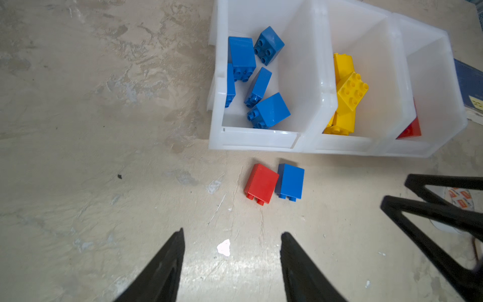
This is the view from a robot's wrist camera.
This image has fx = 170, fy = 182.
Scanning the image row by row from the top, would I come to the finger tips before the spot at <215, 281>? yes
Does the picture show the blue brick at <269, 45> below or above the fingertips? above
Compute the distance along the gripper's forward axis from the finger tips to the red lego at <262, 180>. roughly 11.2 centimeters
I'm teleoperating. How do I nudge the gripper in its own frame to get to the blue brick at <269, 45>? right 5.2 centimeters / up 9.9 centimeters / forward 20.2 centimeters
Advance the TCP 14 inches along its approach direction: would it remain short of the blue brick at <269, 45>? no
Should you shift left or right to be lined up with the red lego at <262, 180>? right
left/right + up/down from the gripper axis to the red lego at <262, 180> right 3.9 centimeters / down 4.5 centimeters
